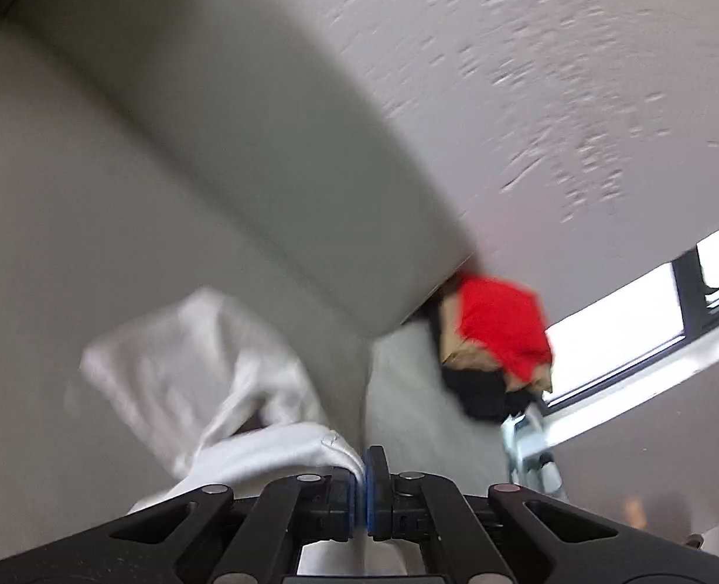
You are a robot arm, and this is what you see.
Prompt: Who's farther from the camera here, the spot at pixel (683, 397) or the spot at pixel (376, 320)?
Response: The spot at pixel (683, 397) lies farther out.

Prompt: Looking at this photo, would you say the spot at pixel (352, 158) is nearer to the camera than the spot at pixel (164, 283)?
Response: no

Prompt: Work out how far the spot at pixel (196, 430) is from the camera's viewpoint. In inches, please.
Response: Close to 13.5 in.

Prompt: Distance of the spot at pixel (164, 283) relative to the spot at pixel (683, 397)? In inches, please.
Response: Best guess: 60.5 in.

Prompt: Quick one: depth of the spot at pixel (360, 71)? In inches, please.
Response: The camera is 26.0 in from the spot at pixel (360, 71).

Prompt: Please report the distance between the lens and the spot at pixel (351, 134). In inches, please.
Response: That's 24.1 in.

